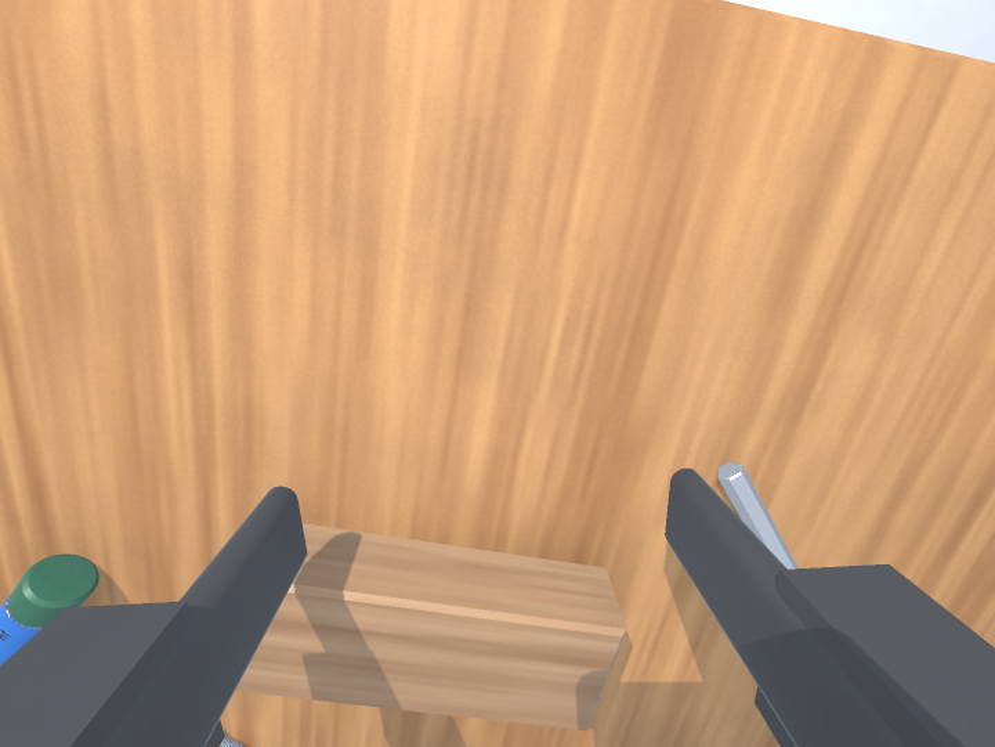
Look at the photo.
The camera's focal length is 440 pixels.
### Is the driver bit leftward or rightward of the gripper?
right

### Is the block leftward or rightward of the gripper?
left

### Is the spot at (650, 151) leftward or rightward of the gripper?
right

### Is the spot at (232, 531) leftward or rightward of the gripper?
left

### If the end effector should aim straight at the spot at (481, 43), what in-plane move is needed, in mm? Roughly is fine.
Just 0 mm to the left and 101 mm up.

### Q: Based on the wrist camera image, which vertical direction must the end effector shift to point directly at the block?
Shift down, then it points at the block.

